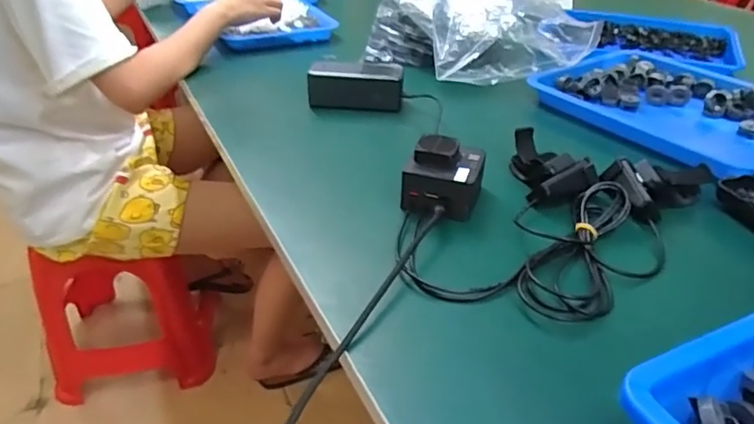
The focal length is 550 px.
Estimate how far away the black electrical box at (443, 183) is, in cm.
56.2
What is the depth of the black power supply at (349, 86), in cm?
77.5
